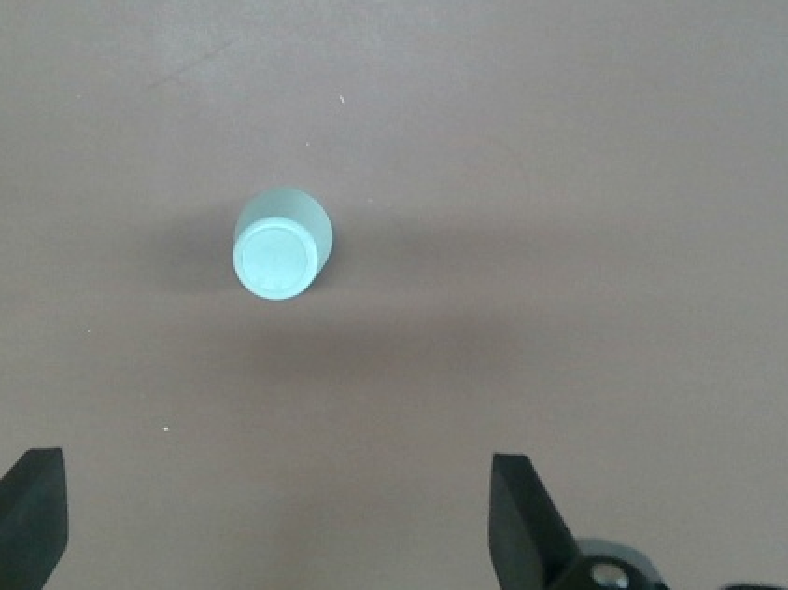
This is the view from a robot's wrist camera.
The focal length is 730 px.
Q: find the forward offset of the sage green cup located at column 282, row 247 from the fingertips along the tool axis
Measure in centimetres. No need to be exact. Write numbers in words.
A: thirty-one centimetres
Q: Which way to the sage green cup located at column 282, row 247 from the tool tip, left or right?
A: left
